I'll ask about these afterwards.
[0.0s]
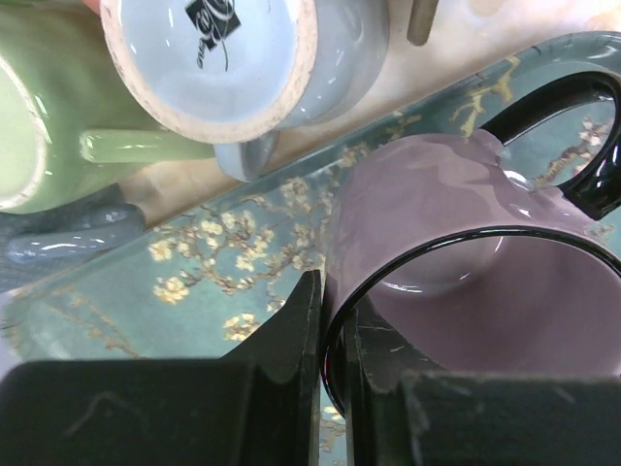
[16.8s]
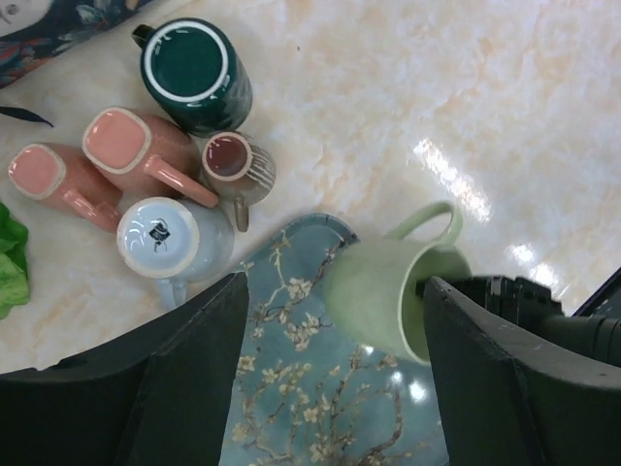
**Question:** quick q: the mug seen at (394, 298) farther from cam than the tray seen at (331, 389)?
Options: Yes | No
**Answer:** No

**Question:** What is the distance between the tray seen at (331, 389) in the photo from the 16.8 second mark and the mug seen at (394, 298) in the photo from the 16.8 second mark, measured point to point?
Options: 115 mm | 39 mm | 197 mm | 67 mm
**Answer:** 197 mm

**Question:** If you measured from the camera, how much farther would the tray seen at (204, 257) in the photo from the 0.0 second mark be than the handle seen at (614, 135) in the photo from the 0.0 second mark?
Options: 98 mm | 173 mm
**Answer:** 173 mm

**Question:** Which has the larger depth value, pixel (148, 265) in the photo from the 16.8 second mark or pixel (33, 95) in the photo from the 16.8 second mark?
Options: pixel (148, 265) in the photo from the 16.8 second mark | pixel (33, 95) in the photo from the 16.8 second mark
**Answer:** pixel (33, 95) in the photo from the 16.8 second mark

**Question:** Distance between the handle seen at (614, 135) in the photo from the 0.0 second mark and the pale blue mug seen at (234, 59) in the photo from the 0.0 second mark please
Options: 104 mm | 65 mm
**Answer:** 104 mm

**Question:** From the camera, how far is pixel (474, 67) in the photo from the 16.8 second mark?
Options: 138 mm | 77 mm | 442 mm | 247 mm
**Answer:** 442 mm

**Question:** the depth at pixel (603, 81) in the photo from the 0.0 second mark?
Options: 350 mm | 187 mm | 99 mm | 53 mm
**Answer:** 99 mm

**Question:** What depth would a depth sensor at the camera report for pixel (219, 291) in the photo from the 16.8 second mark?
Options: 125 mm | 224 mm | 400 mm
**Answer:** 125 mm

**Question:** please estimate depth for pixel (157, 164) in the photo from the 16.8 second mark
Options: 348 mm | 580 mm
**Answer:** 348 mm

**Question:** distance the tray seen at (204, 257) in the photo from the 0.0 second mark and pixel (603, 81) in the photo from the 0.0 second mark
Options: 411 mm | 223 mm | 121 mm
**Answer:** 223 mm

